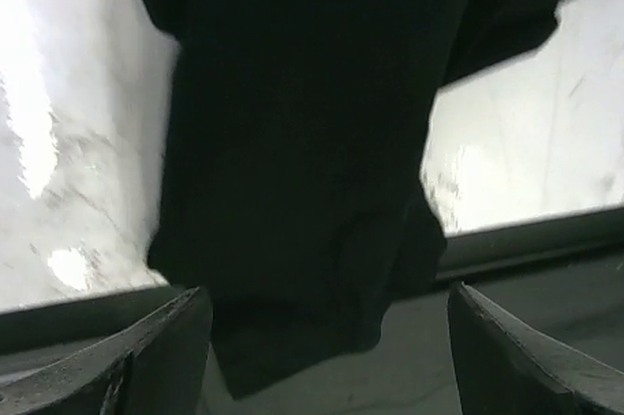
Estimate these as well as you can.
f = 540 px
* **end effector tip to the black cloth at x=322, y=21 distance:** 122 millimeters
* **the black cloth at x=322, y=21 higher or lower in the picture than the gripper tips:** higher
